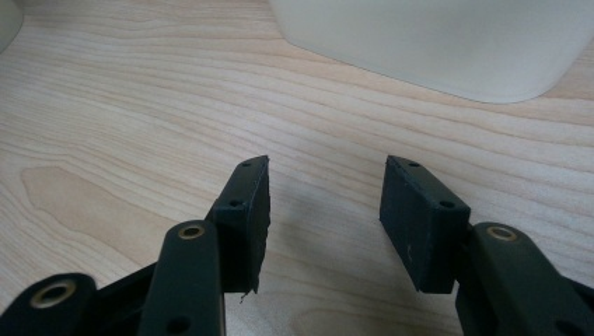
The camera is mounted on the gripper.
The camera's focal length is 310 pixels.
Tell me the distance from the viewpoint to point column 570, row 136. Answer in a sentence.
That's 0.108 m.
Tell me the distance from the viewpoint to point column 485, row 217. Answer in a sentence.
That's 0.102 m.
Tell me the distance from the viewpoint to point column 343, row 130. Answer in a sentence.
That's 0.133 m.
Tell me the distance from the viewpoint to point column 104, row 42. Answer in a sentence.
That's 0.222 m.
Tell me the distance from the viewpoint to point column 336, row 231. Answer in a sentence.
That's 0.111 m.
